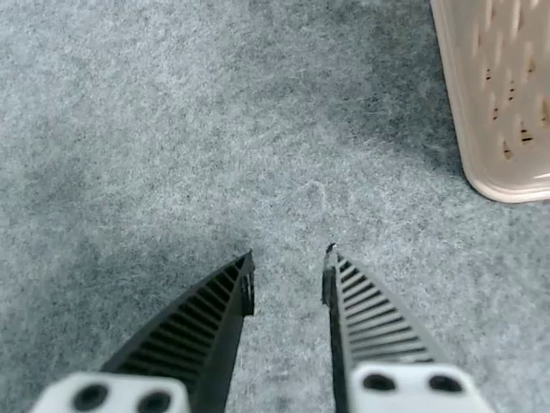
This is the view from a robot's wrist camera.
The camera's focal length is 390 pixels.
### What's the camera depth reading for point (137, 264)? No need to be exact.
19 cm

### So how far away from us is point (540, 50) in this picture? No need to be exact.
11 cm

### How much distance separates the camera from point (133, 326)? No need to be exact.
18 cm

